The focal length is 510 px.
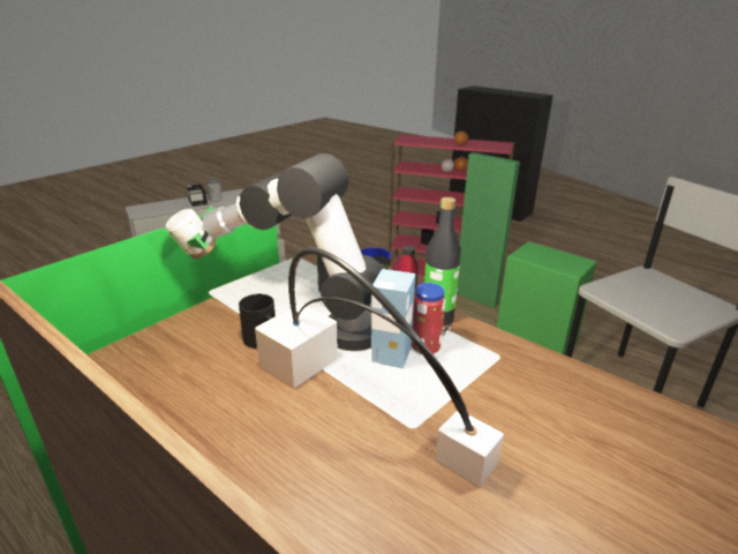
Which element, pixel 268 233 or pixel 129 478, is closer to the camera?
pixel 129 478

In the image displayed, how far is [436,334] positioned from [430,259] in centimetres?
17.2

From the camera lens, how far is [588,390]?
3.332ft

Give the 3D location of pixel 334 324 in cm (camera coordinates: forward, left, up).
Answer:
(104.7, 7.0, -9.8)

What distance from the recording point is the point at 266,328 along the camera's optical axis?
1021mm

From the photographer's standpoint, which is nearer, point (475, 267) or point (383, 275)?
point (383, 275)

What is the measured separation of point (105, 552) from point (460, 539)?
2.637ft

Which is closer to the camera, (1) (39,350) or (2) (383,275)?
(1) (39,350)

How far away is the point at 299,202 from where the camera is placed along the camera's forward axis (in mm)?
1014

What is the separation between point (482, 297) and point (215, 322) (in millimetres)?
1826

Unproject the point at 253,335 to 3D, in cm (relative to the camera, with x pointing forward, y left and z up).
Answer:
(110.8, 25.1, -12.6)

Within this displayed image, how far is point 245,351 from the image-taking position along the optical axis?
3.670 feet

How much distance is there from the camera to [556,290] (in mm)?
2193

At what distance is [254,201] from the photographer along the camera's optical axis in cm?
114.2

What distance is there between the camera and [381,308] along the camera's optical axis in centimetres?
101.4

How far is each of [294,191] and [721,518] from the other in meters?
0.890

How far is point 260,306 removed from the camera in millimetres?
1161
